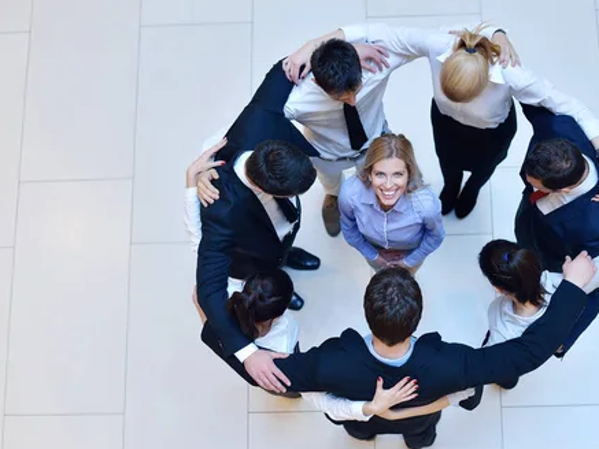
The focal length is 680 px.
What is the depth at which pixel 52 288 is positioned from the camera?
3.20 m

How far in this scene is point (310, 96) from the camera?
231 centimetres

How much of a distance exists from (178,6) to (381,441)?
229cm

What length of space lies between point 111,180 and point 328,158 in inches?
47.6

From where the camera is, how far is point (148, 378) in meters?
3.04

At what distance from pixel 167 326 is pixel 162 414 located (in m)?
0.38

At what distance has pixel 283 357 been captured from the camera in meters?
2.11

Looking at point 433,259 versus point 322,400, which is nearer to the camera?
point 322,400

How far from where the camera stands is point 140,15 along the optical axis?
3.46m

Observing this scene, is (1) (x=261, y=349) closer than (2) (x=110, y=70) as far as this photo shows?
Yes

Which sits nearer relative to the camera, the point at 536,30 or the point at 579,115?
the point at 579,115

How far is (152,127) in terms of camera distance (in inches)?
131

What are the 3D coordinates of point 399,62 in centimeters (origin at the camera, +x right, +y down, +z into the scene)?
(35, -58, 240)

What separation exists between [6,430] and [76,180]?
1164mm

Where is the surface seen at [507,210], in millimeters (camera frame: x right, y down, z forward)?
(945, -65, 3042)

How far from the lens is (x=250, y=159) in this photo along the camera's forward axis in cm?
210

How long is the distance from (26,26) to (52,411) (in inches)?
75.0

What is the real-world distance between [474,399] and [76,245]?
192cm

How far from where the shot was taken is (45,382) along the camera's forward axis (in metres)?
3.10

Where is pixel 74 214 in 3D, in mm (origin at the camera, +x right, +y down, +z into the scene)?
(-1052, -48, 3277)

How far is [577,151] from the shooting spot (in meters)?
1.99
